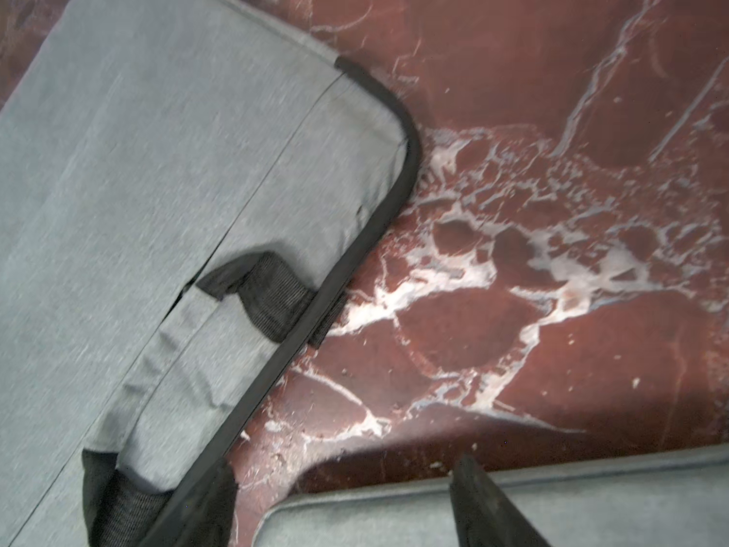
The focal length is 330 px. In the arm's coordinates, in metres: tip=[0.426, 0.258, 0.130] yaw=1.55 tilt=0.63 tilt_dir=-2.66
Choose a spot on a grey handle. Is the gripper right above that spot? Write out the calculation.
Grey handle: pixel (255, 292)
Where the gripper would land: (403, 391)
Gap right in the image ≈ -0.088 m
Gap up in the image ≈ 0.055 m
Image right, in the arm's axes = (cos(yaw), sin(yaw)) = (cos(1.55), sin(1.55)) = (0.021, 1.000)
Image up, in the arm's axes = (-sin(yaw), cos(yaw)) = (-1.000, 0.021)
Move = gap right * image right + gap up * image up = -0.088 * (0.021, 1.000) + 0.055 * (-1.000, 0.021) = (-0.057, -0.087) m
Goal = tip + move = (0.426, 0.258) + (-0.057, -0.087) = (0.369, 0.171) m
Length of the move = sqrt((-0.057)^2 + (-0.087)^2) = 0.104 m
Lined up (within 0.02 m)? 0.104 >= 0.02, so no
